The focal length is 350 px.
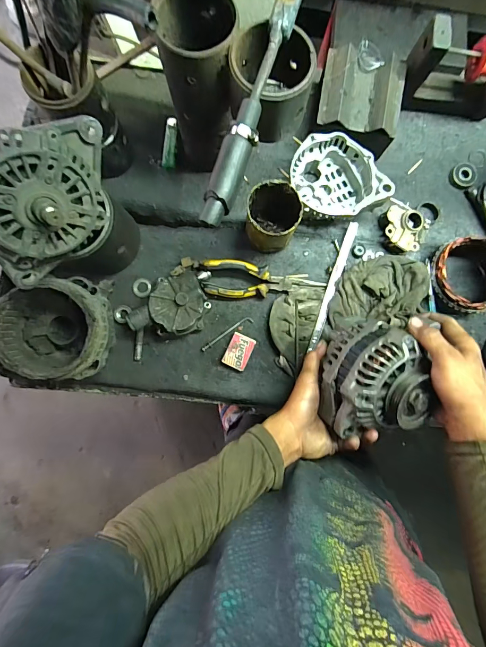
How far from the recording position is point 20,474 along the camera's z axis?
1.385m

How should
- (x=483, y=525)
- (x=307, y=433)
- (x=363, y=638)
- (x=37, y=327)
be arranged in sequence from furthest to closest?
(x=37, y=327) → (x=307, y=433) → (x=483, y=525) → (x=363, y=638)

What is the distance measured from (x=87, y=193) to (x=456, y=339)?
1.491ft

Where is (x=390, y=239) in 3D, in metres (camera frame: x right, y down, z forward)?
(0.237, -0.135, 0.545)

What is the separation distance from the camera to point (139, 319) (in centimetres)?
52.8

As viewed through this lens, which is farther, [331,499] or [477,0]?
[477,0]

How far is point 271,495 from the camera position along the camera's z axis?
415 millimetres

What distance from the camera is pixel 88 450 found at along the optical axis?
1.411m

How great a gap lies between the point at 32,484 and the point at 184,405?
2.072 feet

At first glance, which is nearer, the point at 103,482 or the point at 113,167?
the point at 113,167

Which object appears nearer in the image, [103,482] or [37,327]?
[37,327]

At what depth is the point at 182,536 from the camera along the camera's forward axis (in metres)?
0.356

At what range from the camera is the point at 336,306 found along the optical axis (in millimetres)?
539

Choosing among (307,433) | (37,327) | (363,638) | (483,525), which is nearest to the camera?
(363,638)

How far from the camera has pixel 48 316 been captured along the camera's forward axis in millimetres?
527

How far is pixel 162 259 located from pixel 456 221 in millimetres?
499

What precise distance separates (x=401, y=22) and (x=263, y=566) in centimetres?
106.7

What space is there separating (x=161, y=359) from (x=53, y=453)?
1108 mm

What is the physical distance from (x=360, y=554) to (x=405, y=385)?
16.9 centimetres

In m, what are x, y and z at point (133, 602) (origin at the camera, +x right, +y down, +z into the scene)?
(-0.084, 0.216, 0.279)

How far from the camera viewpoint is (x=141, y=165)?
1.910 feet

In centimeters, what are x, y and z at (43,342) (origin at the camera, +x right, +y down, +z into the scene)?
(-29.3, 2.7, 53.4)

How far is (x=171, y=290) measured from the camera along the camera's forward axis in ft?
1.725
